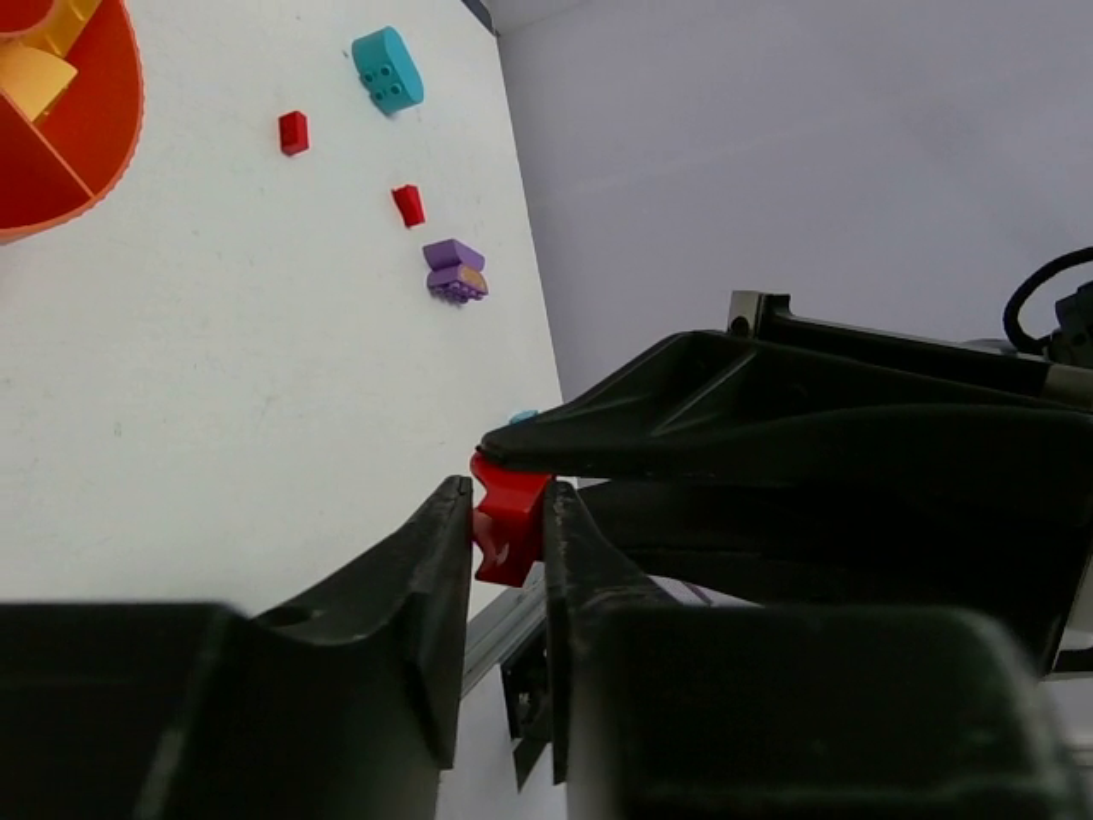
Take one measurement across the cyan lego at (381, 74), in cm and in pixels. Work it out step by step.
Actual size ≈ 4.6 cm
Edge pixels: (364, 83), (412, 59)
Size in pixels = sqrt((412 - 364)^2 + (83 - 59)^2) = 54 px
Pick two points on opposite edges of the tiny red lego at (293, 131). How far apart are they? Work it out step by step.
Actual size ≈ 2.8 cm
Edge pixels: (293, 111), (293, 154)
Size in pixels = 154 - 111 = 43 px
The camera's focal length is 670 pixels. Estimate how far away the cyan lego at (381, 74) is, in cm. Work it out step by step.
Distance from the camera = focal length * actual size / size in pixels = 670 * 4.6 / 54 = 57.1 cm
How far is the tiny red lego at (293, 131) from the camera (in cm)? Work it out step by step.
Distance from the camera = focal length * actual size / size in pixels = 670 * 2.8 / 43 = 43.6 cm
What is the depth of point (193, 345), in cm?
35.3
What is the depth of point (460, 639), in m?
0.109
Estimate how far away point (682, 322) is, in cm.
90.9
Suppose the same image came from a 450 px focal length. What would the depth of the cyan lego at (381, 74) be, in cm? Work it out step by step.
Distance from the camera = focal length * actual size / size in pixels = 450 * 4.6 / 54 = 38.3 cm
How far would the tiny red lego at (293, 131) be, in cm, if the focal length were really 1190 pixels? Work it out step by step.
Distance from the camera = focal length * actual size / size in pixels = 1190 * 2.8 / 43 = 77.5 cm
